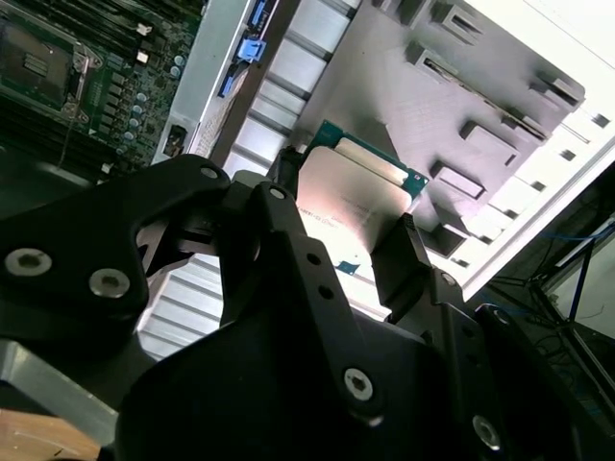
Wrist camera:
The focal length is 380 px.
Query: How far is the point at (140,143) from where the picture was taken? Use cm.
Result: 36.0 cm.
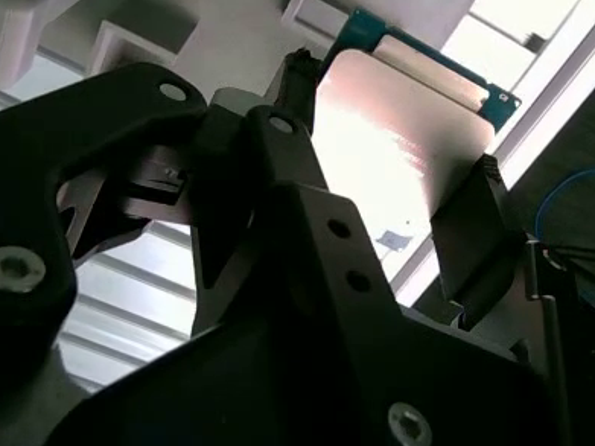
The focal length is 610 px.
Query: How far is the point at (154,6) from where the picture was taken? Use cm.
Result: 27.5 cm.
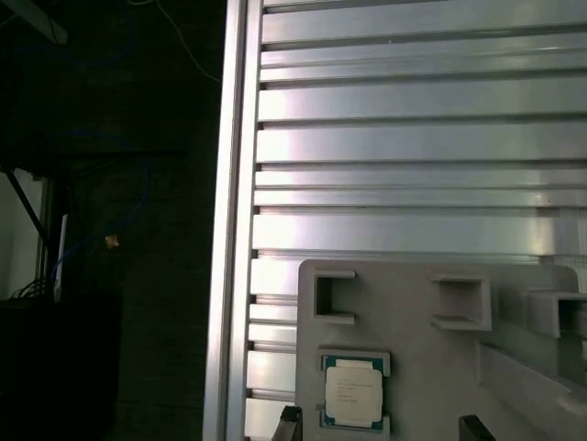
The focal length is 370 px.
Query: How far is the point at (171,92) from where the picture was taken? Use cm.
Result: 123.2 cm.
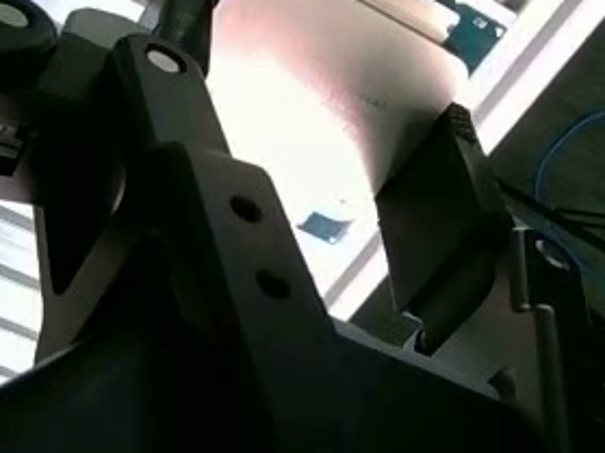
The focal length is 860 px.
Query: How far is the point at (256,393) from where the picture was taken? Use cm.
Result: 7.1 cm.
